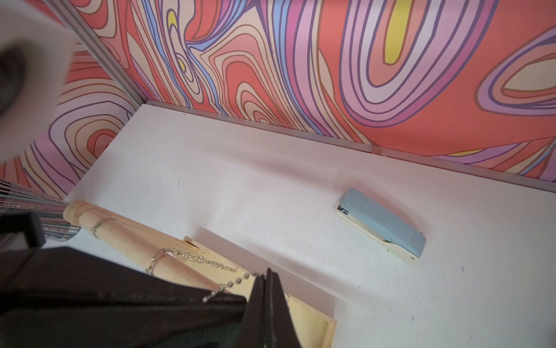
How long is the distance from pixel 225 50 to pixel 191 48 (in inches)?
3.72

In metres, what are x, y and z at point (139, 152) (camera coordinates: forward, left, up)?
(0.571, 0.377, 0.058)

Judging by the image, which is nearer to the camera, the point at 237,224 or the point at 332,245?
the point at 332,245

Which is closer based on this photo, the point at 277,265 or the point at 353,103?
the point at 277,265

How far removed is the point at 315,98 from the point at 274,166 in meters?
0.173

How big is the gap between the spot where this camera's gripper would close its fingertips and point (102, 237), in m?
0.178

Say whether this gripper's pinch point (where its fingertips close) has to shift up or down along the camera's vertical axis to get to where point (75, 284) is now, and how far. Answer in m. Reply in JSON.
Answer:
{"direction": "up", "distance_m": 0.017}

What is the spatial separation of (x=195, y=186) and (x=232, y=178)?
0.096m

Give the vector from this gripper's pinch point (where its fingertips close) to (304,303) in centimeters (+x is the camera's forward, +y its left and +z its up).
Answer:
(21.4, -5.7, -14.1)

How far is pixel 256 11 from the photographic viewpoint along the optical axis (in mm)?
349

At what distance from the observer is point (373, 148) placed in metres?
0.469

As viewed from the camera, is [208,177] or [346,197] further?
[208,177]

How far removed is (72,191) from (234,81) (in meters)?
0.534

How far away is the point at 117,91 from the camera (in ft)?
2.112

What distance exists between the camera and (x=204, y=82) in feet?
1.758

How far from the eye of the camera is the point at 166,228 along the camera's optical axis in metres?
0.447

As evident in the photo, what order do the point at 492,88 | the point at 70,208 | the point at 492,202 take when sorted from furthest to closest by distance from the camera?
the point at 492,202
the point at 492,88
the point at 70,208

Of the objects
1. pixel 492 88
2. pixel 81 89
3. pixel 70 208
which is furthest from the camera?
pixel 81 89

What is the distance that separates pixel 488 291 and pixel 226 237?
45.4 centimetres

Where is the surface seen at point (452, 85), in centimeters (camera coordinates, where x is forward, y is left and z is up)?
(32.2, -30.5, 13.5)

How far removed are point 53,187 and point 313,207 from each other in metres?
0.721

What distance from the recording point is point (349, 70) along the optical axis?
0.366m

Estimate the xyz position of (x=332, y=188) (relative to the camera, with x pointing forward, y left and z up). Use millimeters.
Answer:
(427, -140, -31)

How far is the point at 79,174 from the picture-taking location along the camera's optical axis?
23.66 inches

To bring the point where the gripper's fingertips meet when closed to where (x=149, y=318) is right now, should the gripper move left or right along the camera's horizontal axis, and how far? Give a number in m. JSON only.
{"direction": "left", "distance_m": 0.041}

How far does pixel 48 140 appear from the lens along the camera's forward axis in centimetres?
52.0

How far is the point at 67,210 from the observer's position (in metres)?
0.194
